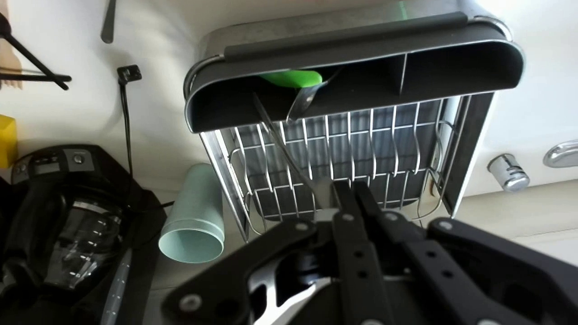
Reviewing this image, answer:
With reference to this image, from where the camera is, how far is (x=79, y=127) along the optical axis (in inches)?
19.17

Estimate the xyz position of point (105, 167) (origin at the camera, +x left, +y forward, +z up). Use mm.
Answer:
(289, 517, -4)

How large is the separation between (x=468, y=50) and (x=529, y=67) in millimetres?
208

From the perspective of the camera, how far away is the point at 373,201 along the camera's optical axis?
14.2cm

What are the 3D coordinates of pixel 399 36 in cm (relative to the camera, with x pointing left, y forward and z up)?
(-9.2, 28.4, 11.0)

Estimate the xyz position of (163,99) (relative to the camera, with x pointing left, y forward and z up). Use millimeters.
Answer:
(179, 463, 92)

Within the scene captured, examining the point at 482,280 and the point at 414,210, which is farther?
the point at 414,210

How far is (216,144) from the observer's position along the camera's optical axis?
40.8 cm

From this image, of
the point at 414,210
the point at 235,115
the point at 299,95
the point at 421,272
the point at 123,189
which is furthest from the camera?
the point at 414,210

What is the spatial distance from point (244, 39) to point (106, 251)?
38.8 centimetres

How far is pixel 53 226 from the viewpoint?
45.9 centimetres

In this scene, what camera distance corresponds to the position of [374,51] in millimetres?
272

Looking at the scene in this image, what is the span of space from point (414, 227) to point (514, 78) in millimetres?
257

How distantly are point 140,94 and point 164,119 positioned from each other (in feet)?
0.160

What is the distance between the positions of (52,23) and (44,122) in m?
0.160

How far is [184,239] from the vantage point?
49.9 cm

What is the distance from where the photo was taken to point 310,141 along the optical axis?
0.475 m

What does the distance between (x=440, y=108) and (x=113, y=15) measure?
42.3 cm

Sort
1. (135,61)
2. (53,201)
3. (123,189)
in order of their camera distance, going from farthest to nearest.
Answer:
(123,189)
(53,201)
(135,61)

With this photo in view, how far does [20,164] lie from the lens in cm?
50.1

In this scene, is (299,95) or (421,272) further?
(299,95)

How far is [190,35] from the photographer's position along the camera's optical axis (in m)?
0.404

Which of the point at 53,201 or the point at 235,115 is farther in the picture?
the point at 53,201
